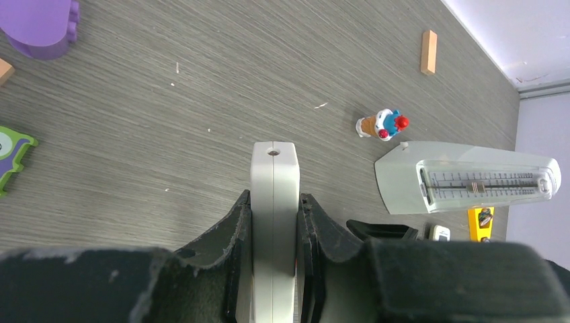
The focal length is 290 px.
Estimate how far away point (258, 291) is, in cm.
12.9
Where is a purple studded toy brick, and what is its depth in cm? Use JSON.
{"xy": [38, 21], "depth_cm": 20.1}
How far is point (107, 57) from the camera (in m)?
0.251
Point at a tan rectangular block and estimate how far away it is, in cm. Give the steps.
Position in the image: (430, 36)
Endpoints: (427, 74), (430, 30)
Size in pixels = √((430 - 427)² + (74 - 30)²) = 44 px
Physical size ≈ 8.0 cm
Depth = focal length · physical size / size in pixels = 290 · 8.0 / 44 = 52.7 cm
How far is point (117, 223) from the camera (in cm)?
25.3
